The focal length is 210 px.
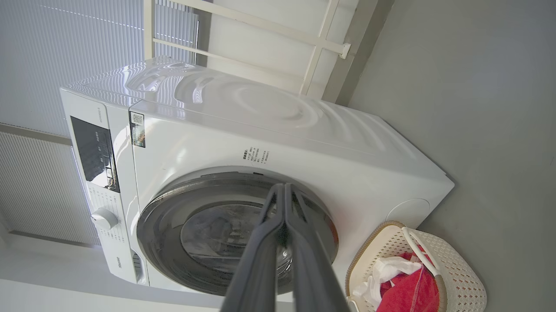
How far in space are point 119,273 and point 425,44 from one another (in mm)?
1285

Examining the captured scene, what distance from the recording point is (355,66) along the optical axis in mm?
1221

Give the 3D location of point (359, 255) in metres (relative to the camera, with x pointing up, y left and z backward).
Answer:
(-0.216, -0.218, -0.557)

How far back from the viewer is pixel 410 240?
0.46 metres

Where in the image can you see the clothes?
[408, 290]

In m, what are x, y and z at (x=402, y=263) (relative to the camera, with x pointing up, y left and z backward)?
(-0.222, -0.307, -0.512)

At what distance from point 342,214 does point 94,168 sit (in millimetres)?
554

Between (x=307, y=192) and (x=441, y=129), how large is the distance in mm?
501

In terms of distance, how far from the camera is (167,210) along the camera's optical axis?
1.469ft

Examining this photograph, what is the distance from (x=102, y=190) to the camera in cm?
47.1

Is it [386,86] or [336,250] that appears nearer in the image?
[336,250]

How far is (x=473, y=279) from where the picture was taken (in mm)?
405

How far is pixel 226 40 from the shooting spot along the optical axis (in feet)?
3.57

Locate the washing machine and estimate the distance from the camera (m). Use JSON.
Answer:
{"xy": [269, 130], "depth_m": 0.463}

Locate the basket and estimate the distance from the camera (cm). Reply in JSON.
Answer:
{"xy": [451, 268], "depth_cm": 41.1}

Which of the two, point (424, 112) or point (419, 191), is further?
point (424, 112)

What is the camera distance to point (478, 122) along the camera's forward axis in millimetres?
512

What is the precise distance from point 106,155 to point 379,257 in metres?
0.69

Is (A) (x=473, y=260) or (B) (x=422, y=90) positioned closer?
(A) (x=473, y=260)

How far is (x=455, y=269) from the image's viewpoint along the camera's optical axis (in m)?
0.41
